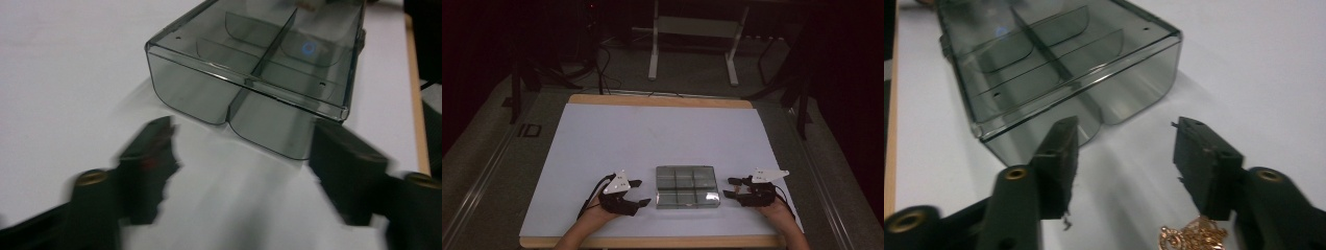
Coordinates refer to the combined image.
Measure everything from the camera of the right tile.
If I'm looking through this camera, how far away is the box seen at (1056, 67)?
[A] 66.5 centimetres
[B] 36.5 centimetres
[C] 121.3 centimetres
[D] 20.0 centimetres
D
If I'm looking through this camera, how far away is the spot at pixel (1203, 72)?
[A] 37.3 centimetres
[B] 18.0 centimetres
B
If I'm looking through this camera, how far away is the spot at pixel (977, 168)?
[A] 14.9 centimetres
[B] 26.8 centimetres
A
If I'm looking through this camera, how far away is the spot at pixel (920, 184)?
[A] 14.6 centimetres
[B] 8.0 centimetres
A
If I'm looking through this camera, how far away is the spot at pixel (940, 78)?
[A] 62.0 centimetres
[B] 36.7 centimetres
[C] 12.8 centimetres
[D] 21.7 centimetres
D
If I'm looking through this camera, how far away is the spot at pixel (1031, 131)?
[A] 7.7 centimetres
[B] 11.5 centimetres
B
